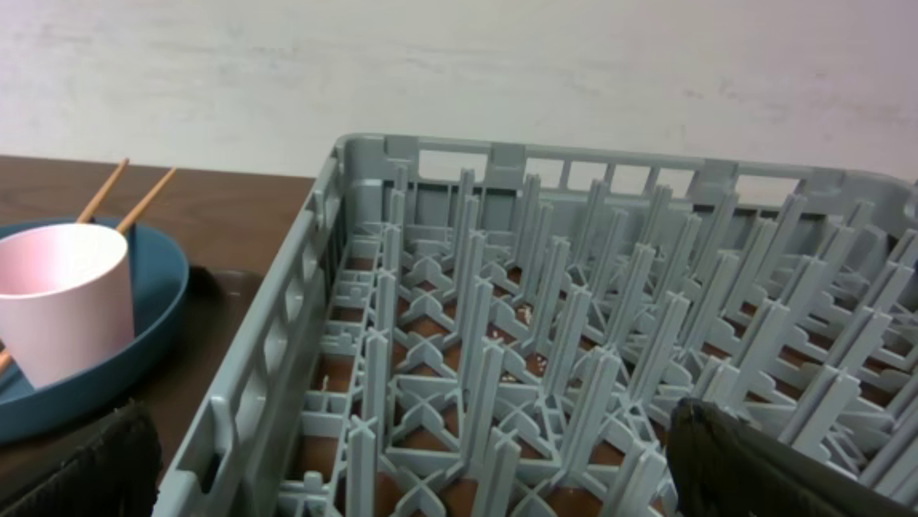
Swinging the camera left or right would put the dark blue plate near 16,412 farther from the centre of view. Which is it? Right.
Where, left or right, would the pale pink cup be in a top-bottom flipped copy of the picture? Left.
